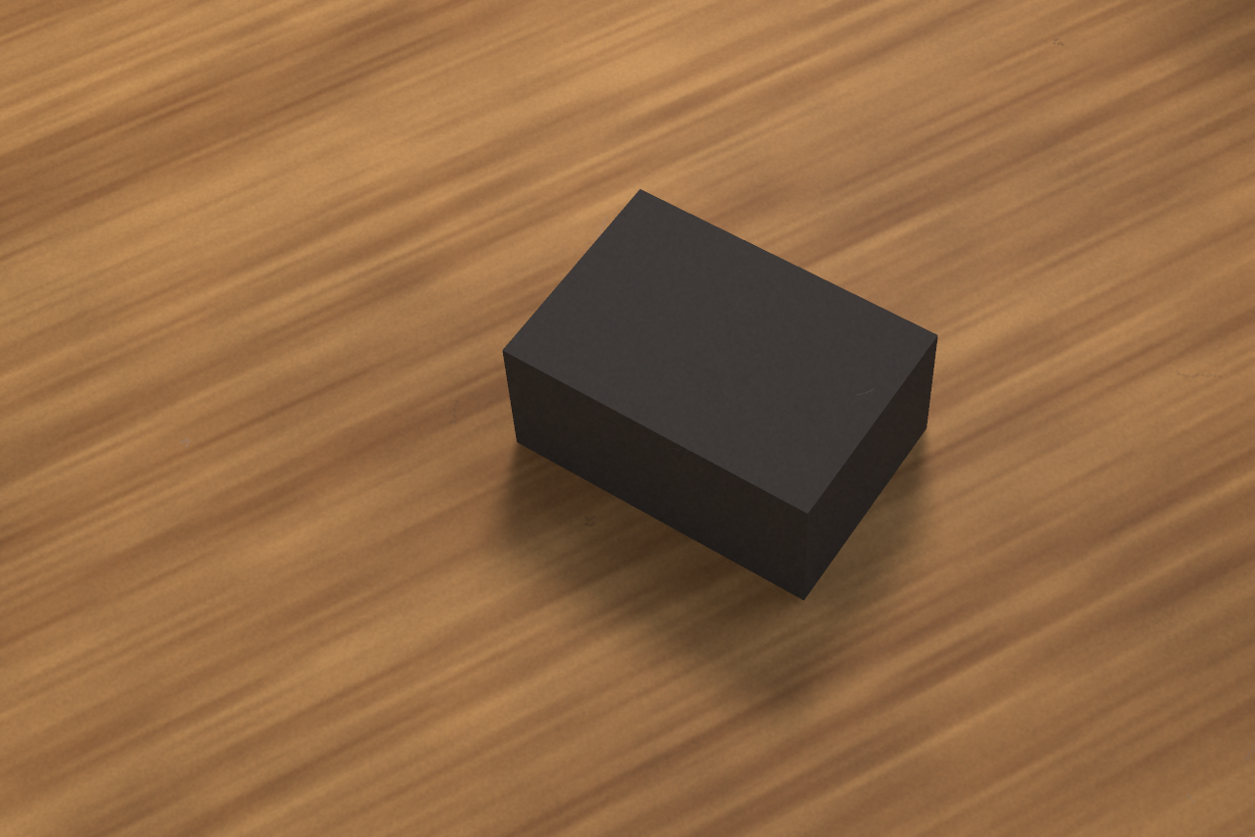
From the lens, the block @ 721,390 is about 39 centimeters away.
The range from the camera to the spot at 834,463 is 38 centimeters.
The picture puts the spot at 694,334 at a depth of 39 centimeters.
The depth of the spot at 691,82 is 47 centimeters.
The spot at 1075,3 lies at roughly 48 centimeters from the camera.
